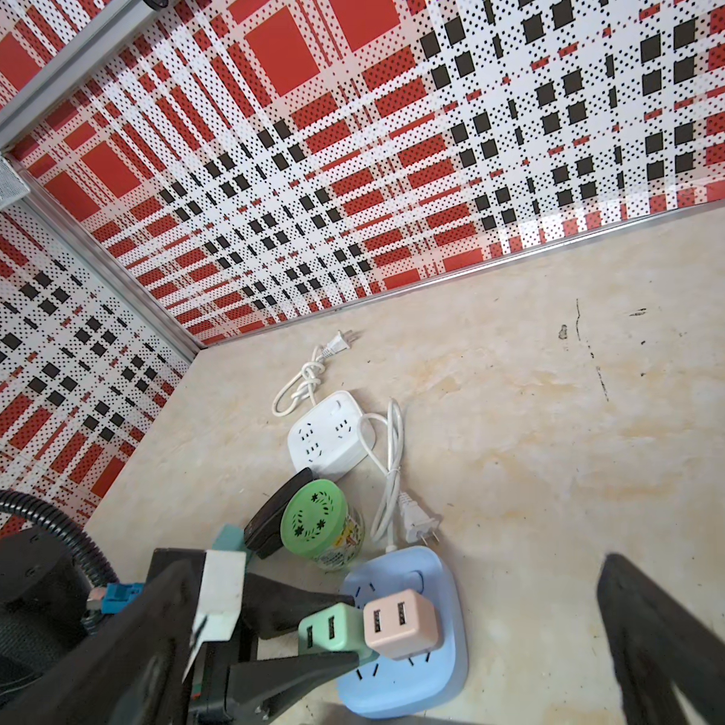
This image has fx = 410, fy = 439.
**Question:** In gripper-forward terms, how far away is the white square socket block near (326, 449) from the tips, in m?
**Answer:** About 0.306 m, forward only.

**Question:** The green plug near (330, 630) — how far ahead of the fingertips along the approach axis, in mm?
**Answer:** 102 mm from the fingertips.

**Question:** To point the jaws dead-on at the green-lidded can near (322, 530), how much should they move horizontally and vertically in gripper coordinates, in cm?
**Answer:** To center the green-lidded can near (322, 530) on the tool axis, the gripper moves 6.0 cm to the left and 21.3 cm down.

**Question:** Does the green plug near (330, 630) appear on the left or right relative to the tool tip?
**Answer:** Hmm, left.

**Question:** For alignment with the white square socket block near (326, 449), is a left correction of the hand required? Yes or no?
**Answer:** yes

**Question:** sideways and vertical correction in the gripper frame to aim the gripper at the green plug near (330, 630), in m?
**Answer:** The alignment correction needed for the green plug near (330, 630) in the end effector's frame is 0.039 m to the left and 0.187 m down.

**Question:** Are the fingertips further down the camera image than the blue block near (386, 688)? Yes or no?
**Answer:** No.

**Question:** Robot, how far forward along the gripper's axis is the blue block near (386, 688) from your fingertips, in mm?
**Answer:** 92 mm more.

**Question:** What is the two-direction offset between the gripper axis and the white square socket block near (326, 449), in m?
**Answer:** Shift 0.070 m to the left and 0.212 m down.

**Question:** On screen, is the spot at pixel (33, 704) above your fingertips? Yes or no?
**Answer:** No.

